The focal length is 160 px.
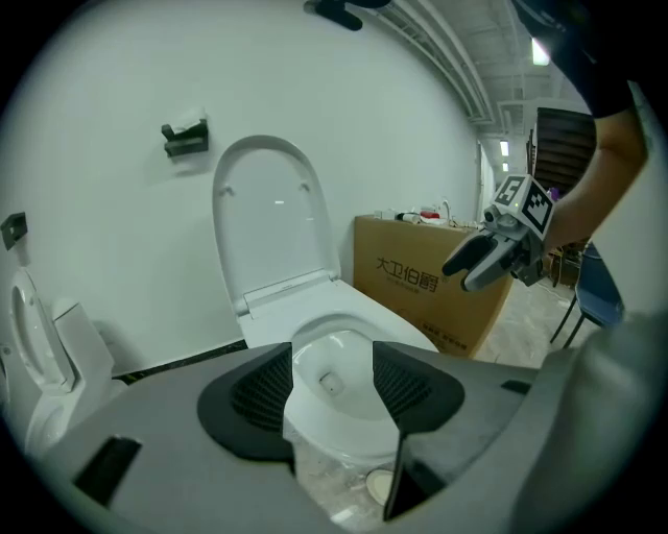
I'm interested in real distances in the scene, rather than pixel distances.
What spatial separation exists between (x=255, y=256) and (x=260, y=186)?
227mm

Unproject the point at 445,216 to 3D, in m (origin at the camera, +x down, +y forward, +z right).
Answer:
(-0.463, 1.232, 1.014)

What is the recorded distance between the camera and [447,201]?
1.194m

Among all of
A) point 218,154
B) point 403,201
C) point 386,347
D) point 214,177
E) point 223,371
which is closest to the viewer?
point 223,371

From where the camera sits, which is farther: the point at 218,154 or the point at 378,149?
the point at 378,149

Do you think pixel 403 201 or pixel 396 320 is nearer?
pixel 396 320

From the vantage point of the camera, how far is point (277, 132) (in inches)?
22.13

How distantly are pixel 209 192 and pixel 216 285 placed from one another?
40.9 centimetres

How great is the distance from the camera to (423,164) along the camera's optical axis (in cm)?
118.9

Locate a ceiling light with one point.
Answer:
(541, 49)

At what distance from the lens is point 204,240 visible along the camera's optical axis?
550mm

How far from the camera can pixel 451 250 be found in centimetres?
51.7

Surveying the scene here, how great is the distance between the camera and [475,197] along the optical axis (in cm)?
256.0

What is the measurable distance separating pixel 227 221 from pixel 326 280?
0.388 meters

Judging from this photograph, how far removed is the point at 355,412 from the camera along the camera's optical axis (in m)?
0.392

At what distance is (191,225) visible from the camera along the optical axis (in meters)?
0.504

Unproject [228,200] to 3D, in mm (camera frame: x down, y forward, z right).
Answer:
(-197, 396, -314)

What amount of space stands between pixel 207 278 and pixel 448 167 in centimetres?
253.9
